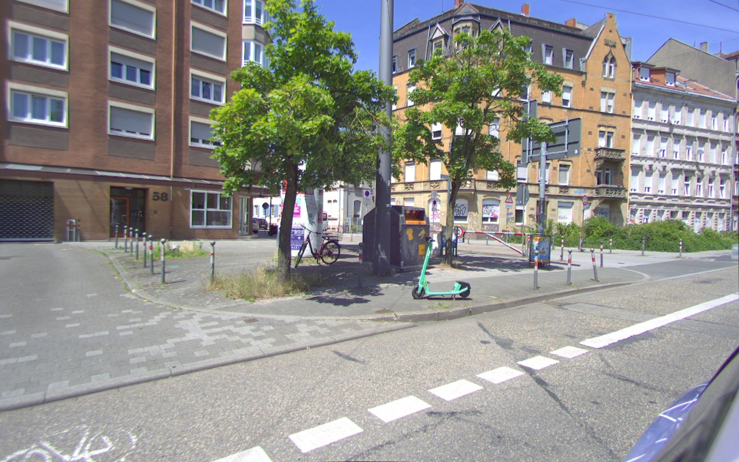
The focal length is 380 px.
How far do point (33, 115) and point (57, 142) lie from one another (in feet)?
5.34

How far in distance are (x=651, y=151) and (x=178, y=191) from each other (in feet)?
139

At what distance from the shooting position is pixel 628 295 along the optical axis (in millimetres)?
8767

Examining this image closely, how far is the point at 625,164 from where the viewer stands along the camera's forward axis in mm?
36458

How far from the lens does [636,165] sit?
3702 centimetres

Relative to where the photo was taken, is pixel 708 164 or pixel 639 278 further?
pixel 708 164

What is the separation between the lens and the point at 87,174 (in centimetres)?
1919

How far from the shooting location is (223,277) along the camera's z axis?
7977 mm

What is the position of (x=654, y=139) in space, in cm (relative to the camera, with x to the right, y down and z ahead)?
(2877, -831, 3787)

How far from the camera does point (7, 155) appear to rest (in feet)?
57.3

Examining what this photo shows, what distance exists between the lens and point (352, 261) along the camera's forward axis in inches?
492

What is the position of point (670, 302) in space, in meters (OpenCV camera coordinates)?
(6.40, 1.53, 7.99)

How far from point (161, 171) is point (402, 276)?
17624mm

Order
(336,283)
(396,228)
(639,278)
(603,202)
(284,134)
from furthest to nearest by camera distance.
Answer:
(603,202) → (639,278) → (396,228) → (336,283) → (284,134)

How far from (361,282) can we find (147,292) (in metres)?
4.28

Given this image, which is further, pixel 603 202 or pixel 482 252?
pixel 603 202

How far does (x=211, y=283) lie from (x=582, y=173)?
3611 centimetres

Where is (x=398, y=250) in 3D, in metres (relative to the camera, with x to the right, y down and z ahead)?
(0.92, 0.62, 10.35)

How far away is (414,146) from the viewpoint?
11370mm

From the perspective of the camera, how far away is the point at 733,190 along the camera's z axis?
41296 mm

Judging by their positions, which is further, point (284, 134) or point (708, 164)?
point (708, 164)

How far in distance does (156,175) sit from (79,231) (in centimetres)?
459

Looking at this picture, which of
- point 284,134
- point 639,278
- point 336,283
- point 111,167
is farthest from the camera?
point 111,167
